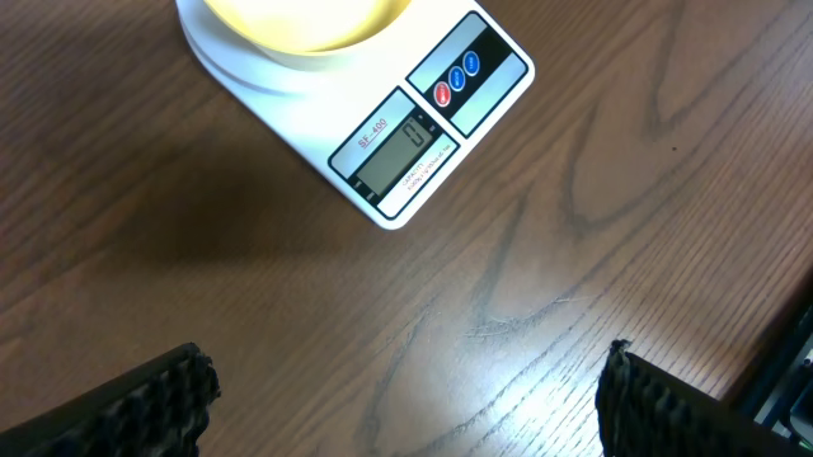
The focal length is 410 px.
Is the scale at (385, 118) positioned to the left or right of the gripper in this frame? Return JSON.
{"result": "left"}
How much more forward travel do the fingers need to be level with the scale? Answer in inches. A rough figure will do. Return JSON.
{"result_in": 8}
